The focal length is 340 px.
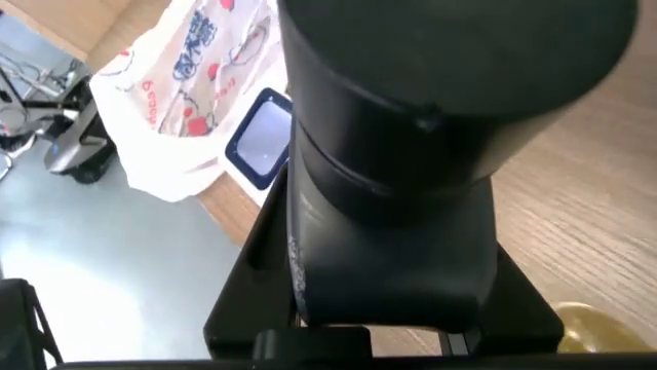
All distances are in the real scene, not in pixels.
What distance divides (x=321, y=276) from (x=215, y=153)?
38.4cm

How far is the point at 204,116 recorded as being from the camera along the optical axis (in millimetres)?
505

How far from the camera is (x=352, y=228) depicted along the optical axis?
68 mm

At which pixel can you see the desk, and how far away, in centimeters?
(575, 206), 26.3 centimeters

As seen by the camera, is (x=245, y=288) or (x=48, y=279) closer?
(x=245, y=288)

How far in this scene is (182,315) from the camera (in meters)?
1.258

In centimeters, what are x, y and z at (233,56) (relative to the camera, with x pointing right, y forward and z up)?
(-14.4, 51.4, 19.4)

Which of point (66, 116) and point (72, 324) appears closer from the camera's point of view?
point (72, 324)

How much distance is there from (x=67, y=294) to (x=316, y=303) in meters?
2.007

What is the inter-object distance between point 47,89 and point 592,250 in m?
2.427

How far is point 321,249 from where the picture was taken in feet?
0.215

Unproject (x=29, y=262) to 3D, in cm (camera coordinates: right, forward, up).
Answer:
(-163.2, 181.7, -43.9)

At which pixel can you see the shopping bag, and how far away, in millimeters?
(185, 103), 507 millimeters

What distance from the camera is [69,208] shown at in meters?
1.879

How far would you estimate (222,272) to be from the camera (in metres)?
1.261

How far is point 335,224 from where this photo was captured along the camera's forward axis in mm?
68

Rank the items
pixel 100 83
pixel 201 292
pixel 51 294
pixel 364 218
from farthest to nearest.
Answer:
pixel 51 294 > pixel 201 292 > pixel 100 83 > pixel 364 218

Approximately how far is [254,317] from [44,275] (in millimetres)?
2225

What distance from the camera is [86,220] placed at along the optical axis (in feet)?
5.756

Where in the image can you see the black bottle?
(411, 154)
